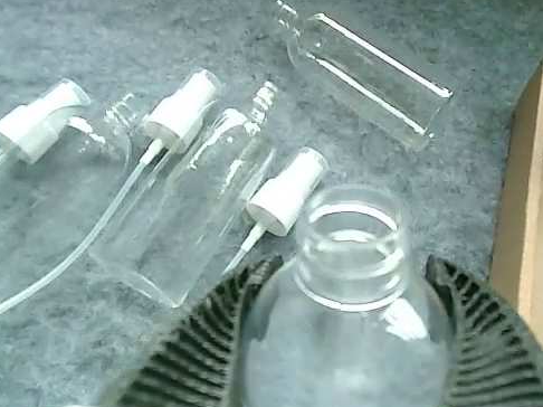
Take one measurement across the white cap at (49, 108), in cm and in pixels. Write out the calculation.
Actual size ≈ 4.4 cm
Endpoints: (12, 145), (75, 83)
Size in the image = √((75 − 12)² + (145 − 83)²) = 88 px
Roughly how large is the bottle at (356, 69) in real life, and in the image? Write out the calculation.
Actual size ≈ 11.6 cm
Endpoints: (275, 17), (433, 120)
Size in the image = √((433 − 275)² + (120 − 17)²) = 189 px
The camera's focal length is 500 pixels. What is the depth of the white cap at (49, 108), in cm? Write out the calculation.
Distance = focal length × actual size / size in the image = 500 × 4.4 / 88 = 25.0 cm
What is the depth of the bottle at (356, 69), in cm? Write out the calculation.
Distance = focal length × actual size / size in the image = 500 × 11.6 / 189 = 30.7 cm
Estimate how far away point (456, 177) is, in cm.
26.8
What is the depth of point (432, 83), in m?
0.296
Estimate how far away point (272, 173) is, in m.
0.254
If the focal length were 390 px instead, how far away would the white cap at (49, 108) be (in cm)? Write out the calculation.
Distance = focal length × actual size / size in the image = 390 × 4.4 / 88 = 19.5 cm
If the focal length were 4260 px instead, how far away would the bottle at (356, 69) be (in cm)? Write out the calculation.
Distance = focal length × actual size / size in the image = 4260 × 11.6 / 189 = 261.5 cm
